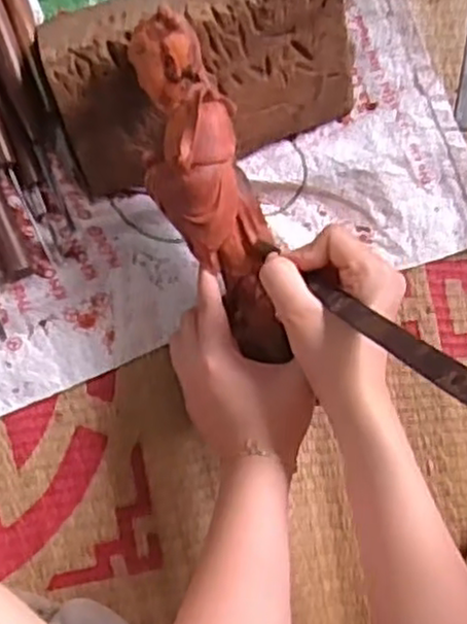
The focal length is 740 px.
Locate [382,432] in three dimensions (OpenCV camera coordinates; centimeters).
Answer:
(8.4, 6.8, 41.1)

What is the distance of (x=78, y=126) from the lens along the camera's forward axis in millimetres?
532

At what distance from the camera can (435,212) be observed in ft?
1.879

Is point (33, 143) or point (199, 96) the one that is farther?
point (33, 143)

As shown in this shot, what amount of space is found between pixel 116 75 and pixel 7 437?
266 millimetres

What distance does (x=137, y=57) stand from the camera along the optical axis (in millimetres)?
480

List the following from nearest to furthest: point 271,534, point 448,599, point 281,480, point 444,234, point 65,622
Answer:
point 448,599, point 271,534, point 281,480, point 65,622, point 444,234

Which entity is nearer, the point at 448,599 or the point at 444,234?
the point at 448,599

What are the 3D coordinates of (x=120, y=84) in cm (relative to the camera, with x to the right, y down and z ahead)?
(-7.5, -15.1, 52.2)

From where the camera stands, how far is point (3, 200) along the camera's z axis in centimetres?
55.8

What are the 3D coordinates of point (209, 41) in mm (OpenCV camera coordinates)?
(-15, -179, 518)

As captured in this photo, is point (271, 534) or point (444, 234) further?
point (444, 234)

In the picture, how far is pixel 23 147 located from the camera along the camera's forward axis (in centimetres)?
55.6

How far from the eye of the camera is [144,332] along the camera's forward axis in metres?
0.560

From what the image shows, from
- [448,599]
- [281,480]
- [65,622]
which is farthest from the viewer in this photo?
[65,622]

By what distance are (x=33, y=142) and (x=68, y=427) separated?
0.207m

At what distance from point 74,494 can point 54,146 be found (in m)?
0.255

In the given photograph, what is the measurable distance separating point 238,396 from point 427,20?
0.343m

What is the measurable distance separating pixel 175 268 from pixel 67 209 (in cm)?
8.8

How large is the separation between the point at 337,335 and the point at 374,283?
36 millimetres

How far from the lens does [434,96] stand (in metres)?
0.569

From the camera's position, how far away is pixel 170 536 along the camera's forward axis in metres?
0.542

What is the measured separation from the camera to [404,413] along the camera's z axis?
22.14 inches
